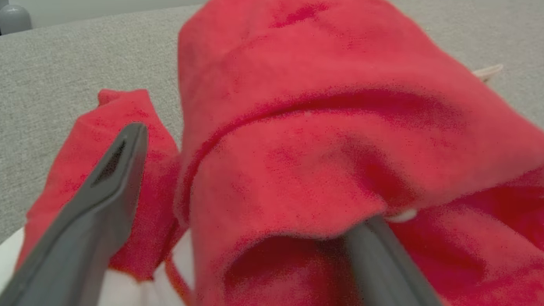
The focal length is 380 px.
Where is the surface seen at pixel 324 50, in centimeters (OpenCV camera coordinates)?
(1.1, -2.2, 8.0)

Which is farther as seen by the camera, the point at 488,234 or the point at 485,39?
the point at 485,39

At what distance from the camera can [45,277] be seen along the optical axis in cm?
6.0

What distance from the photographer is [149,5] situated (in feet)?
1.941

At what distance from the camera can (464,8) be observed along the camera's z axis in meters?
0.408

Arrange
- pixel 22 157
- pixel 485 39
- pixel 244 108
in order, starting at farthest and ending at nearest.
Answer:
pixel 485 39 → pixel 22 157 → pixel 244 108

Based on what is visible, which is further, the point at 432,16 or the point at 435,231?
the point at 432,16

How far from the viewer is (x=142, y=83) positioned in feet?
0.726

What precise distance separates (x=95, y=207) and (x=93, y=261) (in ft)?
0.036

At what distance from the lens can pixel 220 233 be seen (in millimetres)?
72

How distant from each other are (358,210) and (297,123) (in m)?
0.020

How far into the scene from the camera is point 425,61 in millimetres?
83

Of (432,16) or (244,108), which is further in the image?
(432,16)

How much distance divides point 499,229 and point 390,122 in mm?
41

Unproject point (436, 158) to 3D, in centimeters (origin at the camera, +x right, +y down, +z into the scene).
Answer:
(3.1, 0.1, 7.8)

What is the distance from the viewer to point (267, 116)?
0.243 ft

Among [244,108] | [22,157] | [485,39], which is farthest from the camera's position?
[485,39]

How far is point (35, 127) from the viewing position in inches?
7.31

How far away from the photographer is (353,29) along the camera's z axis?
8.3cm

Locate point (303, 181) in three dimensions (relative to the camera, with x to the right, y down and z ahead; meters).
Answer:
(0.006, 0.005, 0.073)

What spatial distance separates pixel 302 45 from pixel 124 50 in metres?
0.207

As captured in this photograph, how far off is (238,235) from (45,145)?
15.4cm
